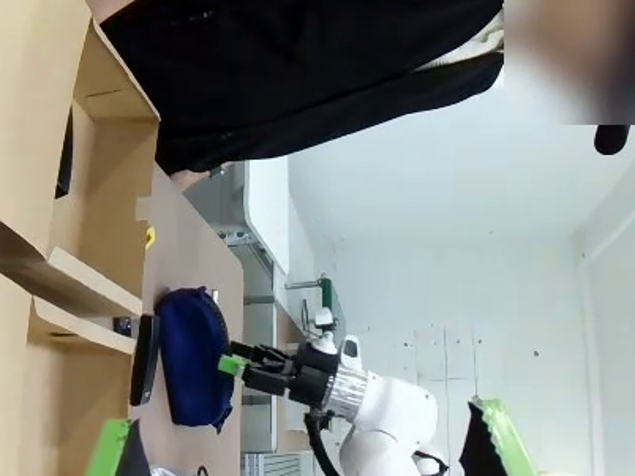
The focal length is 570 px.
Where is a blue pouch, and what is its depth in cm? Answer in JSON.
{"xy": [195, 332], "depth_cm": 87.9}
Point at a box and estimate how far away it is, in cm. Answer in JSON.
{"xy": [19, 59], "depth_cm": 35.5}
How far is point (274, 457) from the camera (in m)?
2.192
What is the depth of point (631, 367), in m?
2.566
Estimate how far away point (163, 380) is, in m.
0.841
